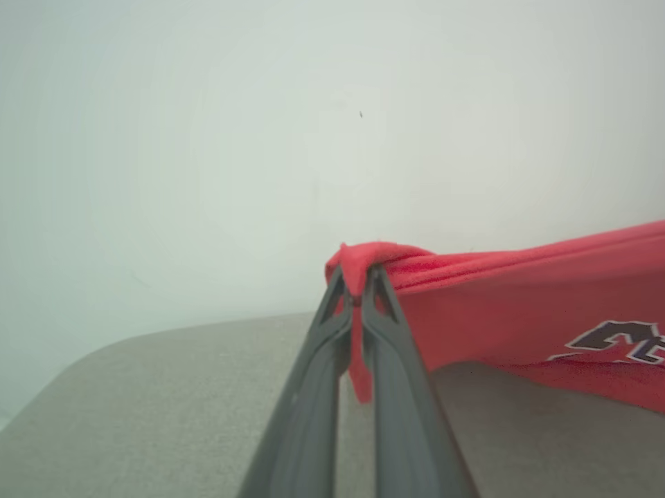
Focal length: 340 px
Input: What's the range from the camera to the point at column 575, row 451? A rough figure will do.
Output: 224 millimeters
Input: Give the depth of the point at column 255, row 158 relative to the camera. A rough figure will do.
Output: 548 millimeters
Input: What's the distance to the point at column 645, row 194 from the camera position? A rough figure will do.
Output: 564 millimeters
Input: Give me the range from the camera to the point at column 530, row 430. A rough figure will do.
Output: 248 millimeters
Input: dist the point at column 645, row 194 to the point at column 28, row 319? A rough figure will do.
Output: 1166 millimeters
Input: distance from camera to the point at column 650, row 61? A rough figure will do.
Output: 508 millimeters
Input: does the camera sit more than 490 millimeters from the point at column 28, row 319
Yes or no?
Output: Yes
